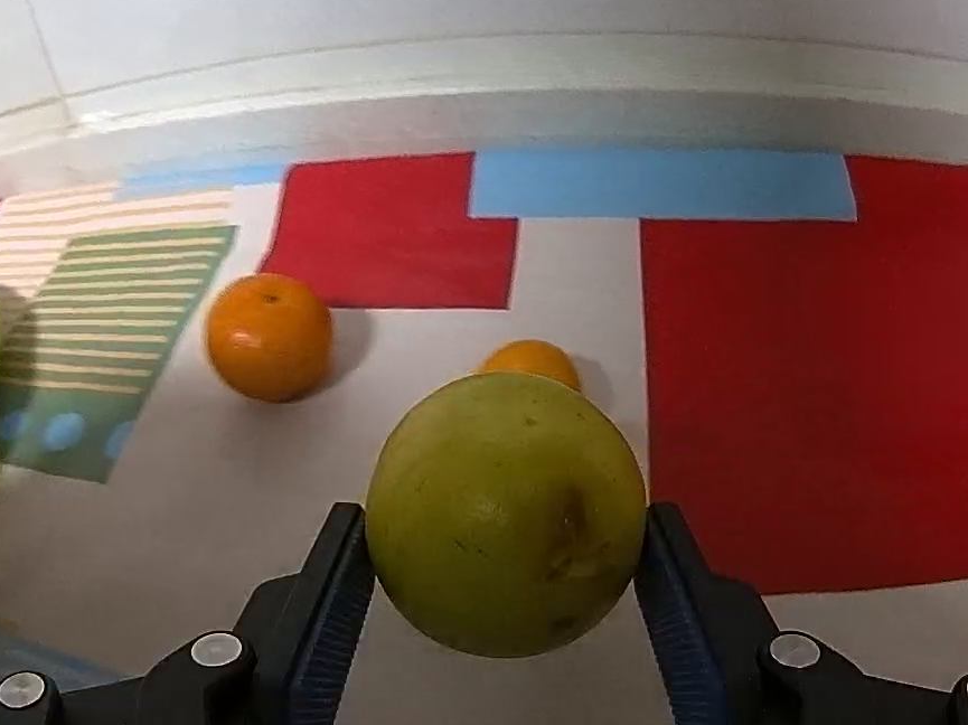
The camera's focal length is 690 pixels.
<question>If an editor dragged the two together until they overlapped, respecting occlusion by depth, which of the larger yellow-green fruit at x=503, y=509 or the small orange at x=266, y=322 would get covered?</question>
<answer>the small orange</answer>
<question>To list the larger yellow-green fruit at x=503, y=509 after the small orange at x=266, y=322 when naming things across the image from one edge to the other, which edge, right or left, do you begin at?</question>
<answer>left</answer>
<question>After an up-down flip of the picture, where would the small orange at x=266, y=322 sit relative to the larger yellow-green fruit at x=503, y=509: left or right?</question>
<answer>left</answer>
